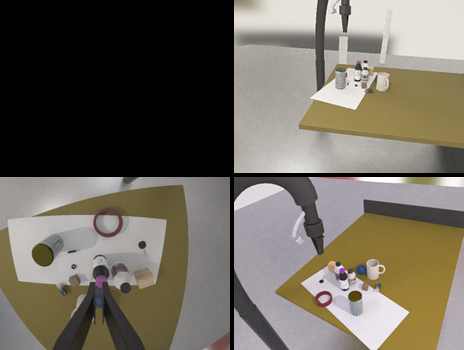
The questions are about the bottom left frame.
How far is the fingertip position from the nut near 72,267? 349 millimetres
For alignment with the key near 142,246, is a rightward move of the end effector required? yes
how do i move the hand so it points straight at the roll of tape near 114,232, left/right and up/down 50 millimetres to the right and 6 millimetres up
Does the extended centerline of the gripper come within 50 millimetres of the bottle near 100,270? no
